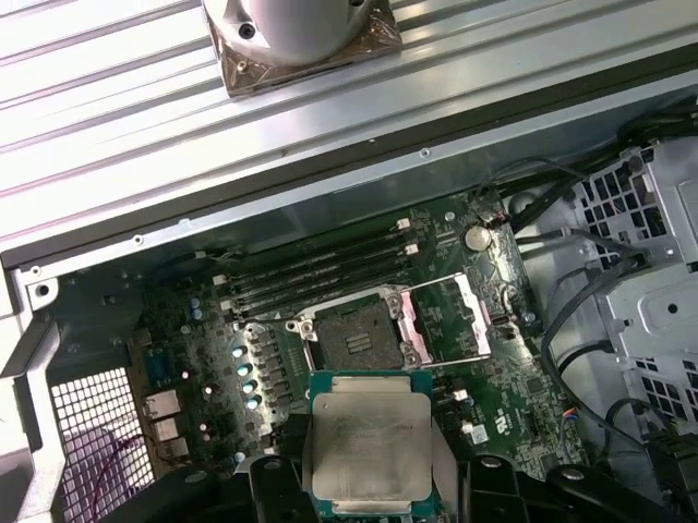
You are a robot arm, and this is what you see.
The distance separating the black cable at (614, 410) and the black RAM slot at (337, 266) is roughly 234 mm.
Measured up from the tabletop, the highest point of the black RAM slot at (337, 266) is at 23 mm.
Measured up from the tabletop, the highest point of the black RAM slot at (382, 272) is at 21 mm.
